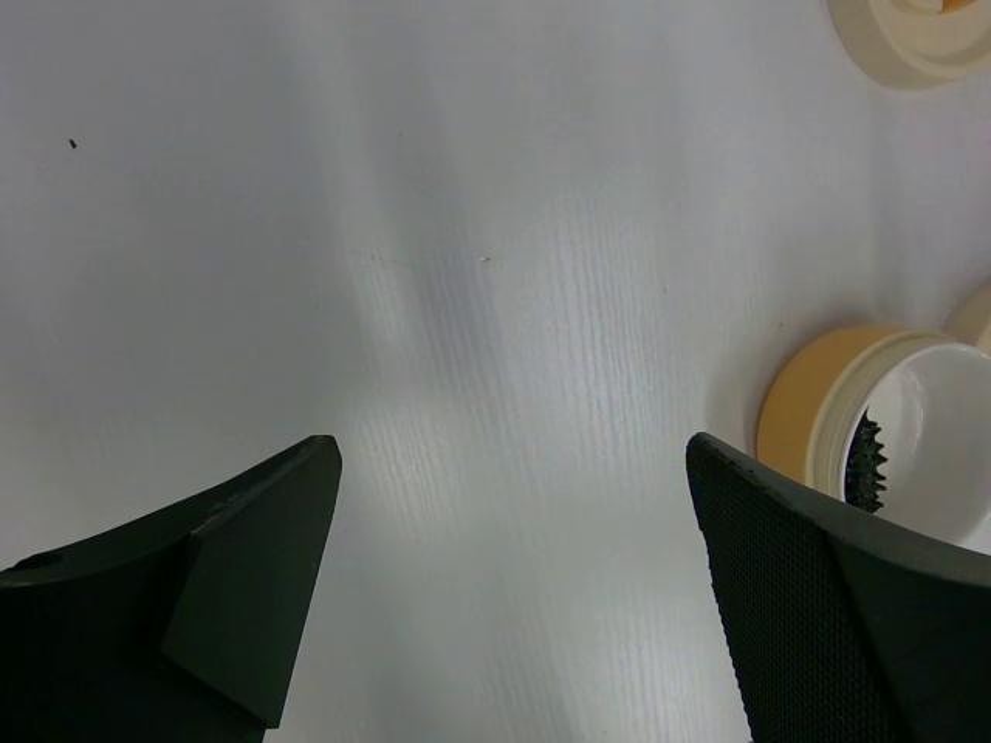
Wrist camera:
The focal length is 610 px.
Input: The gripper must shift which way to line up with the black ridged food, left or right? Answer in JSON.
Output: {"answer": "right"}
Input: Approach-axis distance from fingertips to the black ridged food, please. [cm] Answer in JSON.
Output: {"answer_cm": 6.9}
